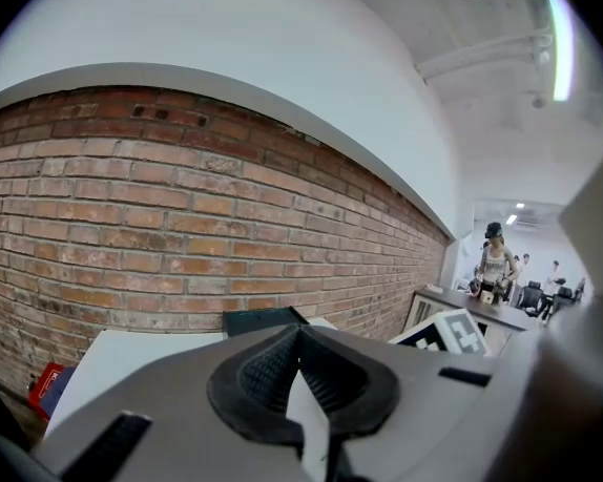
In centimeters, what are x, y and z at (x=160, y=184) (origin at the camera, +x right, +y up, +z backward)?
(-36.8, 15.2, -32.1)

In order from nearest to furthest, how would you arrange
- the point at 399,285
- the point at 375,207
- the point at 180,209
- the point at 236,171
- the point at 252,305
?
the point at 180,209 < the point at 236,171 < the point at 252,305 < the point at 375,207 < the point at 399,285

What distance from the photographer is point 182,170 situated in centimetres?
34.7

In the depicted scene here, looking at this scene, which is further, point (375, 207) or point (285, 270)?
point (375, 207)

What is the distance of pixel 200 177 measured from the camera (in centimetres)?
37.5

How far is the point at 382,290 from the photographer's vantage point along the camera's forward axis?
0.939 meters

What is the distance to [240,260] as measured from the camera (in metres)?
0.459

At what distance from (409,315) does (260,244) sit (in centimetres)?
165.7

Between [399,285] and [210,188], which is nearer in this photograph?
[210,188]

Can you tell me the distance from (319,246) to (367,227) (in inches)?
12.23

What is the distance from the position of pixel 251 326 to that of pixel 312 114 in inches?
24.60

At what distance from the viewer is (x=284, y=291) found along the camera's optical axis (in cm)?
55.2

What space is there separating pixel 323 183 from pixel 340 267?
36.8 cm

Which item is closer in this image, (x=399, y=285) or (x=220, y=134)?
(x=220, y=134)

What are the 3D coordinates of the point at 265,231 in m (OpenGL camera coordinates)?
(-0.114, 0.030, -0.493)

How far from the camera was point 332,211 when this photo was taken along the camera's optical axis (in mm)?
629

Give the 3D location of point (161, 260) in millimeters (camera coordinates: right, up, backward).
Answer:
(-377, -51, -341)

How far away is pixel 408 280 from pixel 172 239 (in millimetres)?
1524

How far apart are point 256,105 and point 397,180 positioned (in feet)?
2.182

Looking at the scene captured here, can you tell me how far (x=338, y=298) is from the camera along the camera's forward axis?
0.714m

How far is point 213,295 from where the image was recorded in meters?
0.425

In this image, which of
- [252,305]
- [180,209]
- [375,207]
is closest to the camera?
[180,209]

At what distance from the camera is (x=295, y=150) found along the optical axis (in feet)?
1.681
